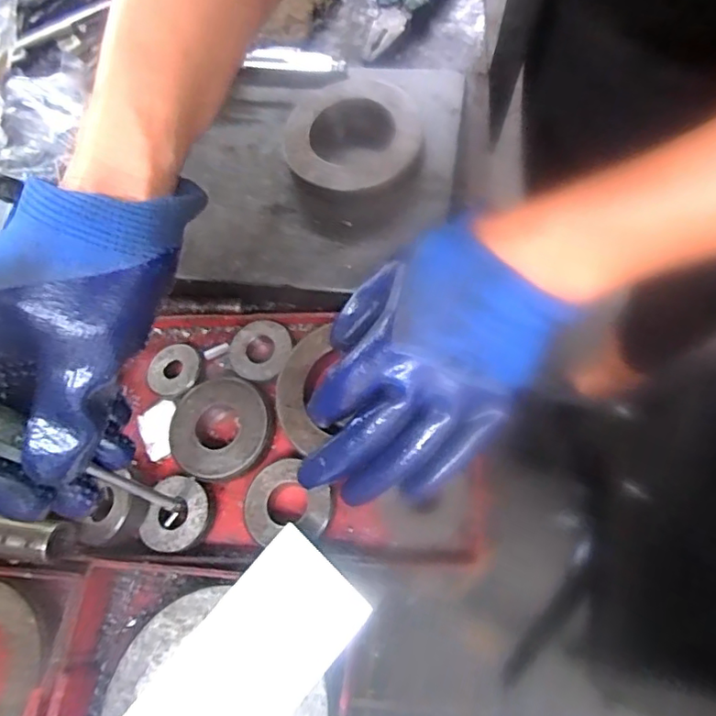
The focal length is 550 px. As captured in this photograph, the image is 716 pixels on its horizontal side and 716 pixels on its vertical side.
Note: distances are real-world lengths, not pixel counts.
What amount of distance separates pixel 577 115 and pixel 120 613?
0.48 meters

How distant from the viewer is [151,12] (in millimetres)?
236

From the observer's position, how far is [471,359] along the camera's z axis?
27.1cm

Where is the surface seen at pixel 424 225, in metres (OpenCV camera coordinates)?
(0.046, -0.090, 0.360)

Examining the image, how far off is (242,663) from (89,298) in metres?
0.20

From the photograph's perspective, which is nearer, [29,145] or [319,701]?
[319,701]

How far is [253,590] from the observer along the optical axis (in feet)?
1.01

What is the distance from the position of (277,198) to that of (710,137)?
269 mm

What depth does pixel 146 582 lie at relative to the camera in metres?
0.35

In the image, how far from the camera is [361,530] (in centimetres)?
32.9

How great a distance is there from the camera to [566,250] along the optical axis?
25.6cm

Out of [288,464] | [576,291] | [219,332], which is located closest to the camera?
[576,291]

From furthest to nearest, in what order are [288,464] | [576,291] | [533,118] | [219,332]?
[533,118], [219,332], [288,464], [576,291]

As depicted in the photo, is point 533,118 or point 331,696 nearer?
point 331,696

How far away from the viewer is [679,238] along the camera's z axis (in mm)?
240

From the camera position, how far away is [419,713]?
30.0 cm

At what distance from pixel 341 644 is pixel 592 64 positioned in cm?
44.1

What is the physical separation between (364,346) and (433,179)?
157 millimetres

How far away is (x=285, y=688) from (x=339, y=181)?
0.29 metres

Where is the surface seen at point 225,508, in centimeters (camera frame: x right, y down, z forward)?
(-7.7, 8.8, 35.2)

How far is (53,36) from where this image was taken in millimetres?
525

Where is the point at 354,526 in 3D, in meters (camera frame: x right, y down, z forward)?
(0.000, 0.095, 0.333)

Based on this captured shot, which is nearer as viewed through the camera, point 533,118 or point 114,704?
point 114,704
